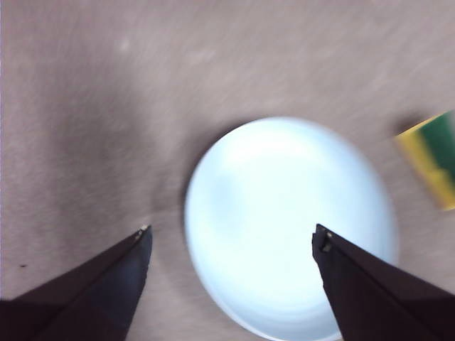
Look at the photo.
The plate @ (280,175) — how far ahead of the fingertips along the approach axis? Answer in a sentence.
Along the gripper's pointing direction, the plate @ (280,175) lies ahead of the fingertips by 18.4 centimetres.
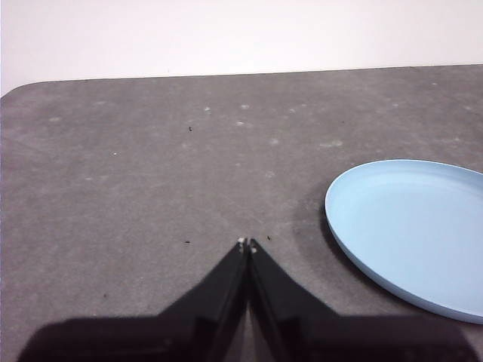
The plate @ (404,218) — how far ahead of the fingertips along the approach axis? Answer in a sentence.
Along the gripper's pointing direction, the plate @ (404,218) lies ahead of the fingertips by 17.8 centimetres.
